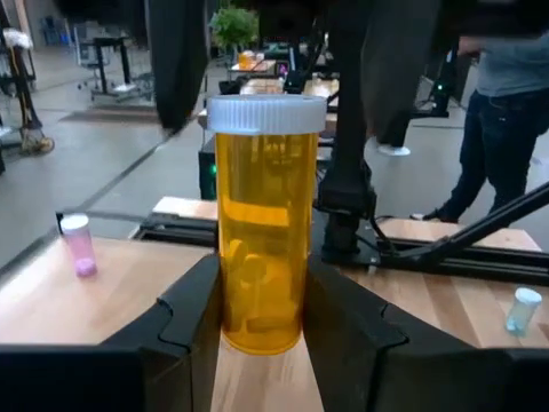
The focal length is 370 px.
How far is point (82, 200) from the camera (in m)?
2.725
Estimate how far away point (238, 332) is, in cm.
9.4
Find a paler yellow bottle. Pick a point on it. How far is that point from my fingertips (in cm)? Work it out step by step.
Where the fingertips would meet: pixel (266, 273), depth ≈ 11.0 cm
Paler yellow bottle: pixel (267, 126), depth ≈ 7.7 cm
Ahead = object depth − fingertip depth = 7.7 − 11.0 = -3.3 cm
Right of the fingertips ≈ -0.3 cm
Down from the fingertips ≈ -3.6 cm
Total distance = √(ahead² + right² + down²) = √((-3.3)² + (-0.3)² + (-3.6)²) = 4.9 cm
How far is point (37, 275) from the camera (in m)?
0.396
